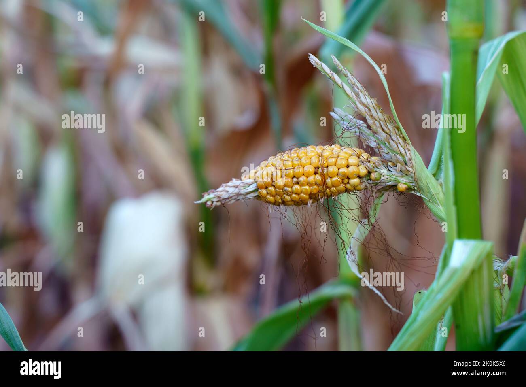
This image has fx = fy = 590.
**Question:** How wide must the gripper open to fit around the corn cob?
**Answer:** 3.8 cm

**Question:** In this picture, how far from the camera is the corn cob?
**Answer:** 40.3 cm

**Question:** What is the true length of the corn cob, not its size in pixels?
**Answer:** 14.7 cm

**Question:** How far from the green corn leaf at [420, 169] is the corn cob at [310, 177]?
**Answer:** 7.5 cm

**Question:** Check the length of the green corn leaf at [420, 169].
**Answer:** 16.7 cm

